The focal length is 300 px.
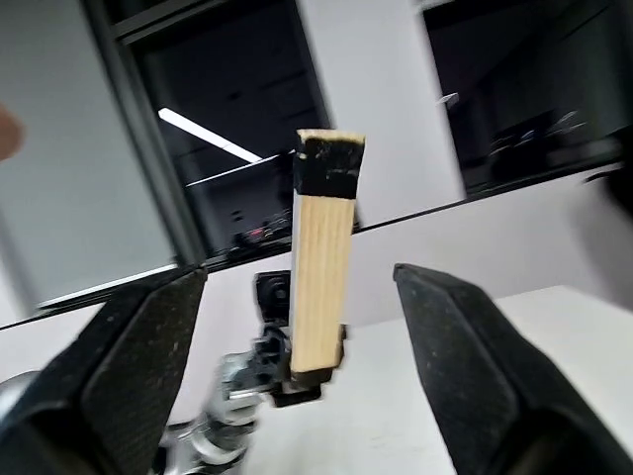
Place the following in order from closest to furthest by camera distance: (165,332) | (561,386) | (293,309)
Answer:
(561,386), (165,332), (293,309)

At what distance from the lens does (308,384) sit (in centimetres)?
17.6

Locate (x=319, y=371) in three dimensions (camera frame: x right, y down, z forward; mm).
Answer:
(7, 66, 171)

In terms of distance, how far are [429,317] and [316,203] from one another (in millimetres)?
69

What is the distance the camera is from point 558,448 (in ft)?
0.156

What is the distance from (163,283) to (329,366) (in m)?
0.118

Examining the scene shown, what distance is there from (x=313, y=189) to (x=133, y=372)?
0.298ft

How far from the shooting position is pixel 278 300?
0.244m

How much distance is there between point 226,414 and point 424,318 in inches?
11.59

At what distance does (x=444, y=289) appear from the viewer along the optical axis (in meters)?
0.073

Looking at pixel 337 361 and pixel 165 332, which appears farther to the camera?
pixel 337 361

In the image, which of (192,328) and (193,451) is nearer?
(192,328)

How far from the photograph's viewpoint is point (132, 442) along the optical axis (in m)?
0.063

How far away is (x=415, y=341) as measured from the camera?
0.288 feet

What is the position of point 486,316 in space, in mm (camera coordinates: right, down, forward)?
(38, 13, 64)

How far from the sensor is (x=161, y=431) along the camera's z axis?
7.4 cm

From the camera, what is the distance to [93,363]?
0.181ft

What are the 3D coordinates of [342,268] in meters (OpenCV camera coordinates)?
(0.016, 0.006, 0.143)

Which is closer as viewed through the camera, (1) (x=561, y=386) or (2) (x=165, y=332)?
(1) (x=561, y=386)

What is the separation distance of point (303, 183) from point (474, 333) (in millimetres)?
86

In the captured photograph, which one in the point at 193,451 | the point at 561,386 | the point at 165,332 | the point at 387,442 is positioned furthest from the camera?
the point at 387,442

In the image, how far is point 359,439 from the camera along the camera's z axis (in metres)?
0.495

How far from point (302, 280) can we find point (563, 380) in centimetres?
10.1
